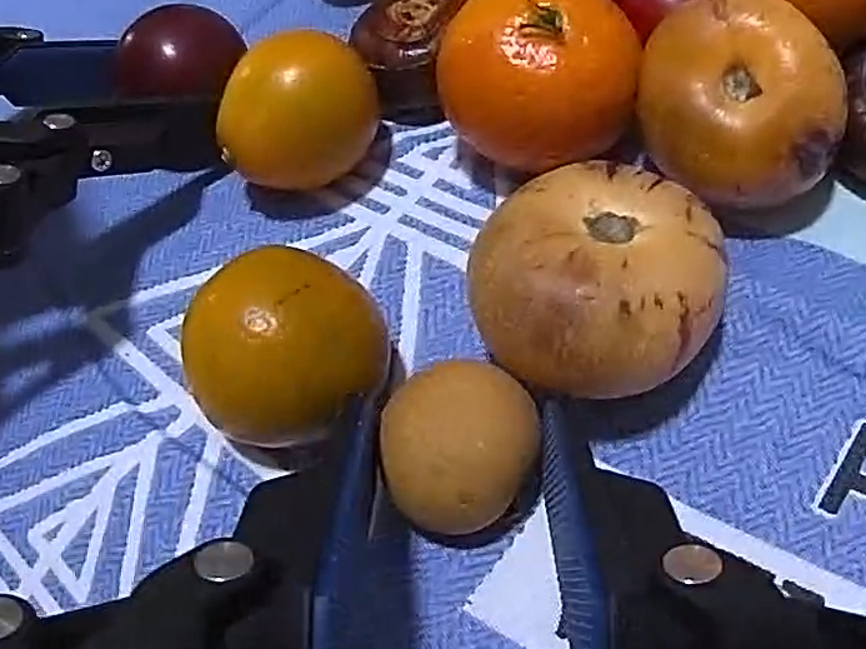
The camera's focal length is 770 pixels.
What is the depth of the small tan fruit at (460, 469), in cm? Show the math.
Physical size ≈ 2.9 cm
Endpoints: (460, 359), (460, 538)
Apparent size = 538 - 359 = 179 px
Distance = focal length × physical size / apparent size = 770 × 2.9 / 179 = 12.5 cm
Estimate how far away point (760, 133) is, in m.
0.136
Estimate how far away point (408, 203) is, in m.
0.179
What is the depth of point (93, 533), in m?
0.133
